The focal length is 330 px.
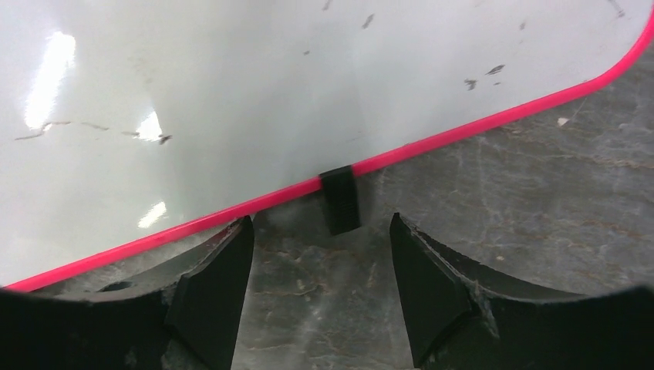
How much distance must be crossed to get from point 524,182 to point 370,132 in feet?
0.255

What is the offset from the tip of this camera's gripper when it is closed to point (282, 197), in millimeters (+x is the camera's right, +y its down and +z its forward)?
(-18, -11, 7)

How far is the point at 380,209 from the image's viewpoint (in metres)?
0.157

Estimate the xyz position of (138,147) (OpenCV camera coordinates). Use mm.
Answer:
(-86, -18, 153)

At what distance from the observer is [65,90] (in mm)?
149

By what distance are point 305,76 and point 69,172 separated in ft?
0.385

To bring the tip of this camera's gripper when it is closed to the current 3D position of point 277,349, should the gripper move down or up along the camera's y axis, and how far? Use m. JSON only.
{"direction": "down", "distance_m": 0.058}

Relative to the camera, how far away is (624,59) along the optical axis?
162 mm

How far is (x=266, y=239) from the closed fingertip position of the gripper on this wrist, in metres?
0.028

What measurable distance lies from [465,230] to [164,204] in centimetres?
14.1

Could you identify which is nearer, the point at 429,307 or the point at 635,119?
the point at 429,307

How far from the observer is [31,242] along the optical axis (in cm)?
15.1

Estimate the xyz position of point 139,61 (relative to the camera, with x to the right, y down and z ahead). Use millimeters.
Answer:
(-84, -57, 150)

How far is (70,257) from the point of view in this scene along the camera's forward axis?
0.498ft

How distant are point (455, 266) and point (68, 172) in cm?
16.8

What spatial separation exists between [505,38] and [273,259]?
15.2cm

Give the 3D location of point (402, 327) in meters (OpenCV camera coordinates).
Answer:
(0.036, 0.065, 0.154)

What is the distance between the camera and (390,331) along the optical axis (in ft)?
0.504

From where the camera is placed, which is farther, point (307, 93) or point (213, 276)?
point (307, 93)

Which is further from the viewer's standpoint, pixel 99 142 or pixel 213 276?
pixel 99 142

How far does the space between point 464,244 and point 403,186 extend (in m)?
0.040

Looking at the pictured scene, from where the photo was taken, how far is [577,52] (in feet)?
0.527

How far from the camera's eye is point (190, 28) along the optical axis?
0.491 feet

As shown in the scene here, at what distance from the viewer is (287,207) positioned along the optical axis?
0.514 feet

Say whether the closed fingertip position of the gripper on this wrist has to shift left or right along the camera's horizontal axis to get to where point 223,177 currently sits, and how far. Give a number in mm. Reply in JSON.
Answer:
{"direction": "left", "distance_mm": 46}
